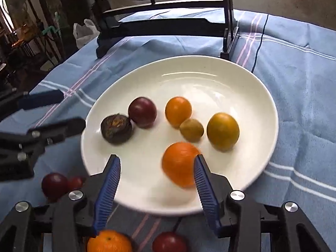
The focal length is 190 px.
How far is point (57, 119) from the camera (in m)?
0.33
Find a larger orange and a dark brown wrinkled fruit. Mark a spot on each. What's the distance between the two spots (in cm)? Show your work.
Larger orange: at (180, 163), depth ≈ 16.4 cm
Dark brown wrinkled fruit: at (115, 128), depth ≈ 24.3 cm
Difference in the image plane ≈ 7.9 cm
Depth difference = 24.3 − 16.4 = 7.9 cm
Straight-line distance = √(difference in the image plane² + depth difference²) = √(7.9² + 7.9²) = 11.2 cm
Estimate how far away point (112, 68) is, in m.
0.40
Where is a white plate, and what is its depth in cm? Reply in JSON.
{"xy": [218, 74], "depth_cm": 28.5}
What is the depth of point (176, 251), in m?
0.13
